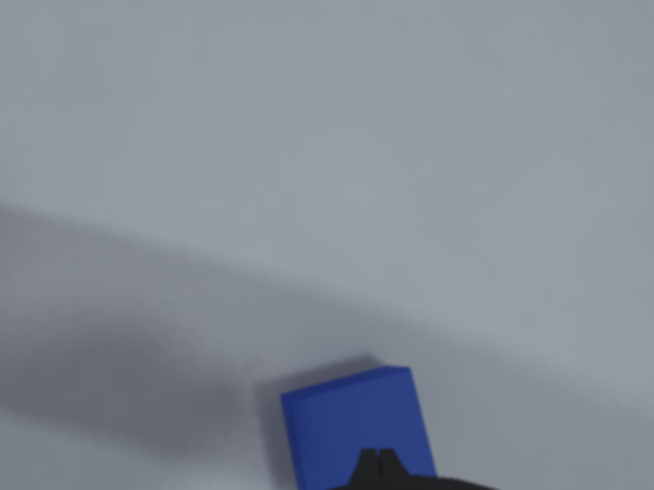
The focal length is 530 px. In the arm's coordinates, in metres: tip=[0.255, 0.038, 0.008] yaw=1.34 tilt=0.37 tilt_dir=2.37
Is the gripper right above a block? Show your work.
Block: pixel (354, 425)
Spot straight below the gripper: (326, 421)
Offset right in the picture ≈ 0.012 m
Offset up in the picture ≈ -0.001 m
Picture right, in the arm's axes = (cos(yaw), sin(yaw)) = (cos(1.34), sin(1.34)) = (0.229, 0.973)
Picture up, in the arm's axes = (-sin(yaw), cos(yaw)) = (-0.973, 0.229)
Move = offset right × picture right + offset up × picture up = 0.012 × (0.229, 0.973) + (-0.001) × (-0.973, 0.229) = (0.004, 0.011) m
Goal = tip + move = (0.255, 0.038) + (0.004, 0.011) = (0.259, 0.049) m
Distance to move = √(0.004² + 0.011²) = 0.012 m
Lined up (within 0.02 m)? 0.012 < 0.02, so yes
